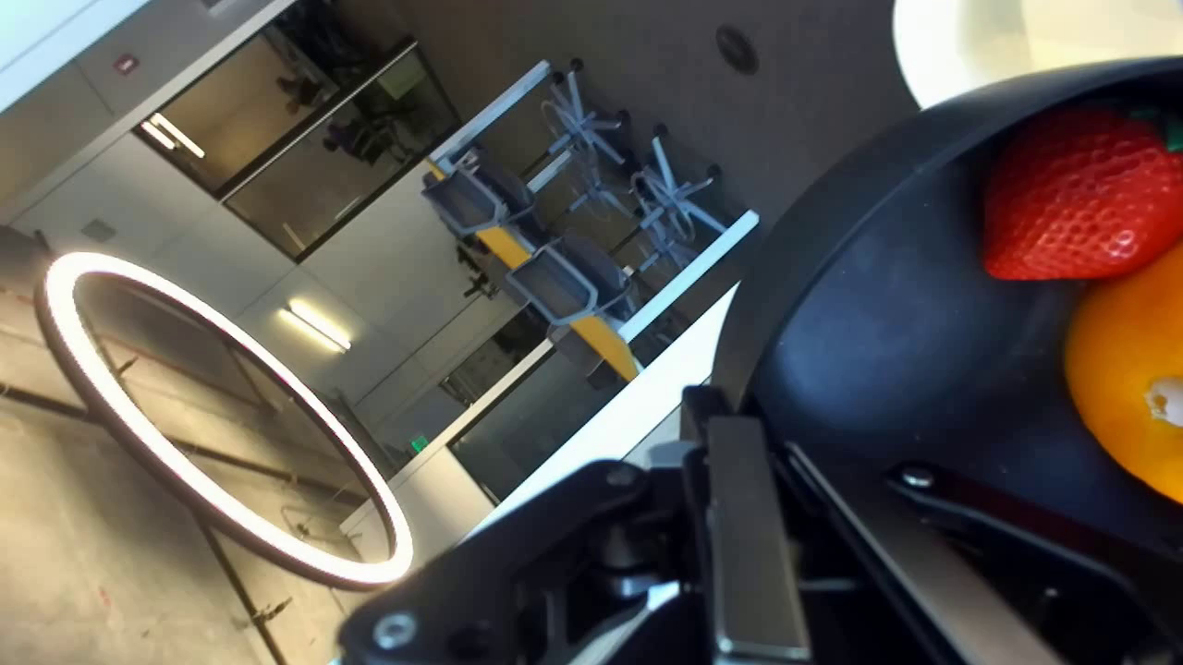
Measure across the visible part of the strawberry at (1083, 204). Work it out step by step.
Actual span ≈ 4.7 cm
Edge pixels: (1083, 106), (1083, 278)
Span in the image = 278 − 106 = 172 px
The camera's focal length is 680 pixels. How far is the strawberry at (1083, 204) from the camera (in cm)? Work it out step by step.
Depth = focal length × actual span / span in the image = 680 × 4.7 / 172 = 18.6 cm
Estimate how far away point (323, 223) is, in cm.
639.2
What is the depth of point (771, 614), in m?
0.076
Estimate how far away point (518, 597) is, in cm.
8.7
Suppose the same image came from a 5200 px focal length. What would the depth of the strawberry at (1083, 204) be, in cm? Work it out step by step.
Depth = focal length × actual span / span in the image = 5200 × 4.7 / 172 = 142.1 cm
